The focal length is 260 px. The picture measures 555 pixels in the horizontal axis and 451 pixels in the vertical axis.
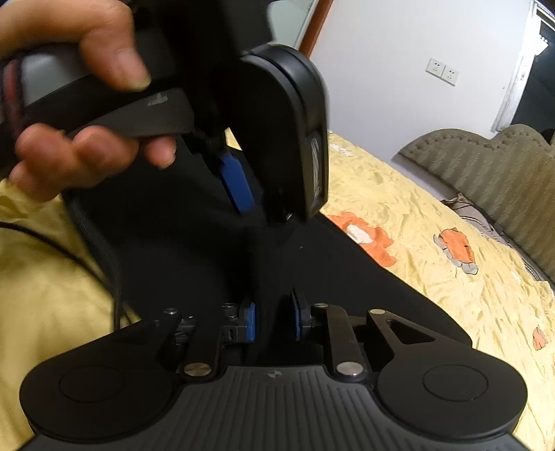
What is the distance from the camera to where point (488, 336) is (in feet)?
0.646

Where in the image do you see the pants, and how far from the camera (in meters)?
(330, 277), 0.175 meters

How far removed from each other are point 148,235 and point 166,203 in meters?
0.034

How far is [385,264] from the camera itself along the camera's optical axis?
235 mm

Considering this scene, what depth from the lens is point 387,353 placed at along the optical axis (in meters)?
0.066

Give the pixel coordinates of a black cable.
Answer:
(79,260)

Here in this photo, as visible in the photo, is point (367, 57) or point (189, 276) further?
point (367, 57)

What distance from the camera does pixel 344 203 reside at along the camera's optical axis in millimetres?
308

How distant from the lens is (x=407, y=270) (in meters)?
0.240

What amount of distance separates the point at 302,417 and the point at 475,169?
1.404 metres

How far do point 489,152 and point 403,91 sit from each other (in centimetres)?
53.5

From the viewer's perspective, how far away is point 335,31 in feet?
3.416

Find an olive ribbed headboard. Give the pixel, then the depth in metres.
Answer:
(492, 173), 0.946 metres

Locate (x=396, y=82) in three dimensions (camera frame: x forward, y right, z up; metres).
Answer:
(1.042, 0.590, 0.785)

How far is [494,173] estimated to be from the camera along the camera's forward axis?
0.939 meters

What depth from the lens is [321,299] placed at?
16.0cm

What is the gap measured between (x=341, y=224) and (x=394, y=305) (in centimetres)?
11.1

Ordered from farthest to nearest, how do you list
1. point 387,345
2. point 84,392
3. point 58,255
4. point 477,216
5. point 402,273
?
1. point 477,216
2. point 402,273
3. point 58,255
4. point 387,345
5. point 84,392

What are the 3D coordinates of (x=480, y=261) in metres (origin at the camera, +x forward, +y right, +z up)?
(0.343, 0.340, -0.040)

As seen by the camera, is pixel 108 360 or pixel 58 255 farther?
pixel 58 255
